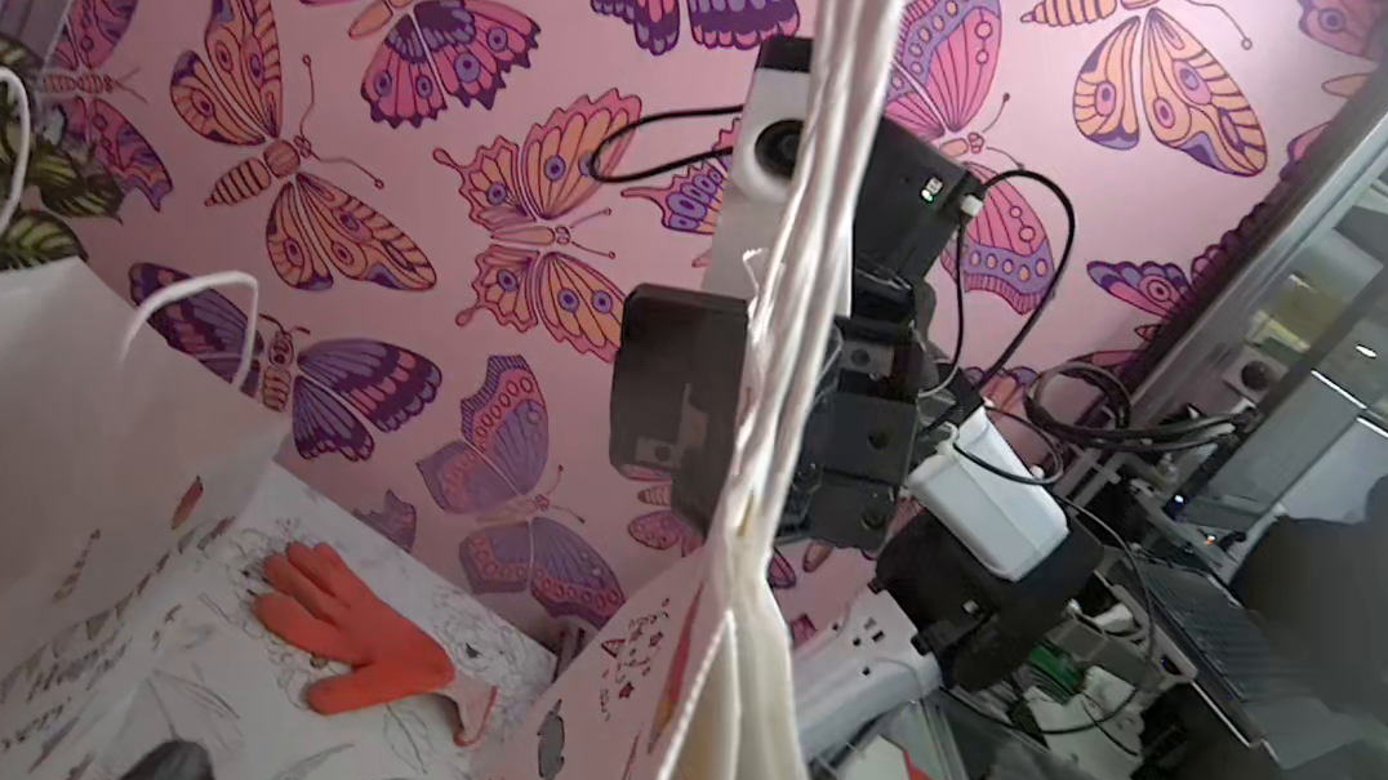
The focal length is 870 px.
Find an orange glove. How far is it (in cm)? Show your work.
Location: (319, 606)
Opposite edges: (318, 711), (401, 616)
Size in pixels = sqrt((401 - 318)**2 + (711 - 616)**2) = 126 px
Physical size ~ 9.6 cm
Distance = focal length * physical size / size in pixels = 870 * 9.6 / 126 = 66.3 cm
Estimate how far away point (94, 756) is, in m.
0.50
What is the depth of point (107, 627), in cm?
37.8
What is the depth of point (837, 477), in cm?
28.5
